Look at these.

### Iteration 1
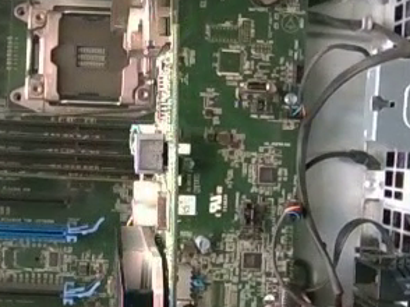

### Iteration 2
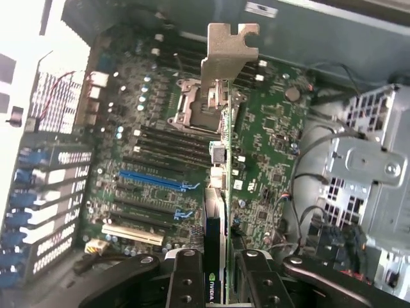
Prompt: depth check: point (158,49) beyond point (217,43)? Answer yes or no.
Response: Yes

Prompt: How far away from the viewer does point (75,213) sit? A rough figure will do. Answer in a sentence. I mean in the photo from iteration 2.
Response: The depth is 0.35 m.

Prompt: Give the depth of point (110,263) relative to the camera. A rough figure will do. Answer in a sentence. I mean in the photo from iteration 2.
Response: I'd estimate 0.34 m.

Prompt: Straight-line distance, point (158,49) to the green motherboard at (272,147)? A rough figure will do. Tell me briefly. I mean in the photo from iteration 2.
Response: Roughly 0.21 m in a straight line.

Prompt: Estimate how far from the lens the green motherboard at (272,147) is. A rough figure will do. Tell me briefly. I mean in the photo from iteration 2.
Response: 0.37 m, roughly.

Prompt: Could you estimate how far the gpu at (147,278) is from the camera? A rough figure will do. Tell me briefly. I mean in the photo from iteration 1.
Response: 0.14 m, roughly.

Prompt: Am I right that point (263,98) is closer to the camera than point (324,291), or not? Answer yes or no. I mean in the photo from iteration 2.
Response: No

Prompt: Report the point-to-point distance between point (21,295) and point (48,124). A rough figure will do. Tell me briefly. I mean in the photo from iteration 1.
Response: Estimated: 0.11 m.

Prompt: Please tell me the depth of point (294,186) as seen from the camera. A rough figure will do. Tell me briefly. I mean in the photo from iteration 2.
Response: Approximately 0.38 m.

